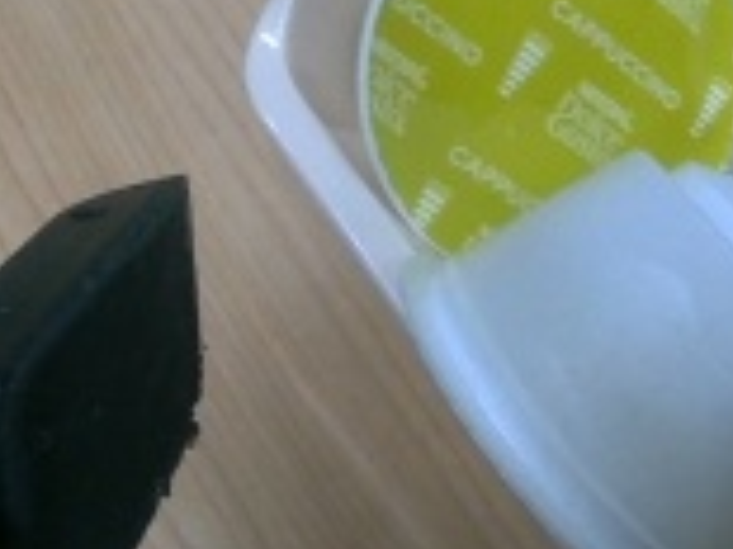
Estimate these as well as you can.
<question>Going by depth from the camera, is pixel (702, 508) the nearer one relative to pixel (479, 134)?</question>
<answer>yes</answer>
<question>Which object, pixel (375, 11) or pixel (276, 518), has more distance to the camera?</question>
<answer>pixel (276, 518)</answer>
<question>how far past pixel (579, 59) is pixel (87, 68), depth-wise
In cm, please. Leave out the unit.</question>
<answer>7.7</answer>
<question>camera to pixel (323, 82) distance pls
In cm, please. Leave out the unit.</question>
<answer>13.5</answer>
<question>What distance is there between pixel (375, 11) and pixel (479, 134)? In cm, please. Leave out the unit.</question>
<answer>2.0</answer>
